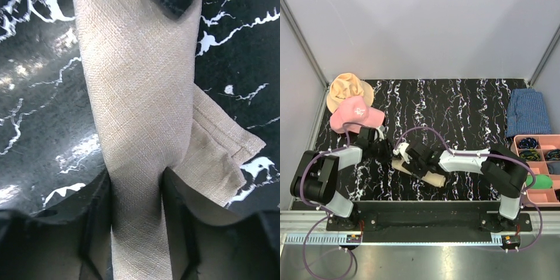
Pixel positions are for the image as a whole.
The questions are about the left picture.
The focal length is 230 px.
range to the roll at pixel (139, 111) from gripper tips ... 5 cm
